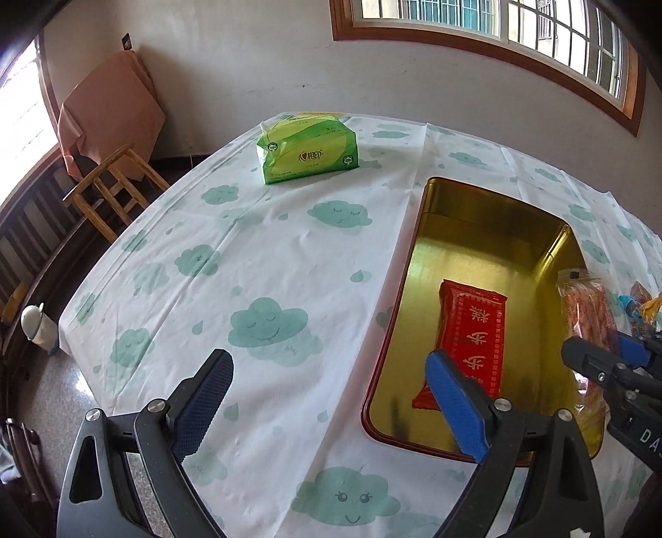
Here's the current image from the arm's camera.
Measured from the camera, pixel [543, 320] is 17.4 centimetres away.
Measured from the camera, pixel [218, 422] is 15.4 centimetres away.
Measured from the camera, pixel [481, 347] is 15.7 centimetres away.
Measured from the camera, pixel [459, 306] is 17.9 centimetres away.
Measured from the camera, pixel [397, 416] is 14.9 centimetres away.
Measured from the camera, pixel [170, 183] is 166.5 centimetres away.
